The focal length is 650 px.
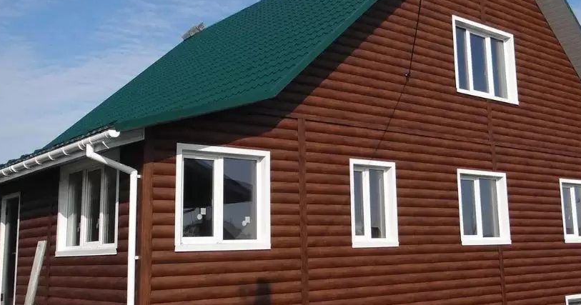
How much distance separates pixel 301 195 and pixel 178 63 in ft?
17.0

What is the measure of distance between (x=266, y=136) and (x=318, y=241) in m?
1.58

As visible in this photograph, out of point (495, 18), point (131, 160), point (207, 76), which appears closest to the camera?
point (131, 160)

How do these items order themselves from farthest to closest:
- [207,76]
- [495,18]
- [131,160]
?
[495,18]
[207,76]
[131,160]

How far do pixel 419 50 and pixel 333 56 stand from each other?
194 cm

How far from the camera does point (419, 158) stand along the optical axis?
10.2 meters

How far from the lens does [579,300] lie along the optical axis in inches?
503

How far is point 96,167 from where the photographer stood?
8760mm

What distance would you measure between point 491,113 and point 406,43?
2.32 meters

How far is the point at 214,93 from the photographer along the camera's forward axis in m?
8.14

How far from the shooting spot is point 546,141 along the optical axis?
1252cm

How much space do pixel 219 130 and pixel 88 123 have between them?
5644mm

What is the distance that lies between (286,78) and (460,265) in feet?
15.2

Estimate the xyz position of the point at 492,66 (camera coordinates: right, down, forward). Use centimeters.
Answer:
(380, -161, 1203)

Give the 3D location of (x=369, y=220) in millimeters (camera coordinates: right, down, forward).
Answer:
(1145, 987, 9491)

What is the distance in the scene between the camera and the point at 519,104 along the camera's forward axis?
12105 mm

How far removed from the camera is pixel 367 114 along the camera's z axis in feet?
31.6

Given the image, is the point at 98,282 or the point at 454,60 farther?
the point at 454,60

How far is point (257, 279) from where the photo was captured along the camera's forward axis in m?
8.13

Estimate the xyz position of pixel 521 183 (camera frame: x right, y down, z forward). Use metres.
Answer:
(4.24, 0.57, 11.79)

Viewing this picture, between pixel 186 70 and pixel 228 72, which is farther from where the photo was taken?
pixel 186 70

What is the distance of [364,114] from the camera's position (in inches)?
378
